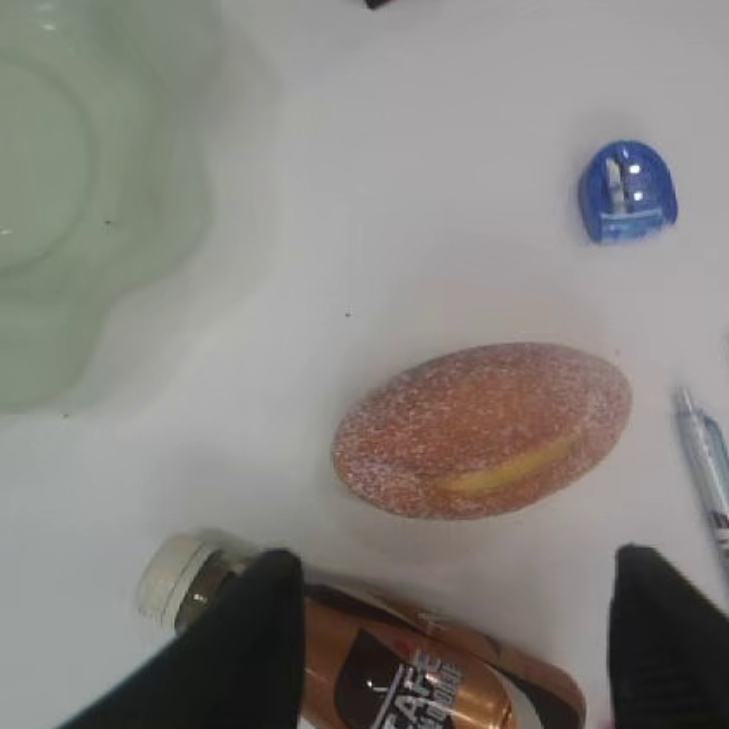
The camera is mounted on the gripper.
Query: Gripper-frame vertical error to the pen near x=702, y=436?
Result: Down by 71 mm.
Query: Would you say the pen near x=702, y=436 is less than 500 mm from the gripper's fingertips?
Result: Yes.
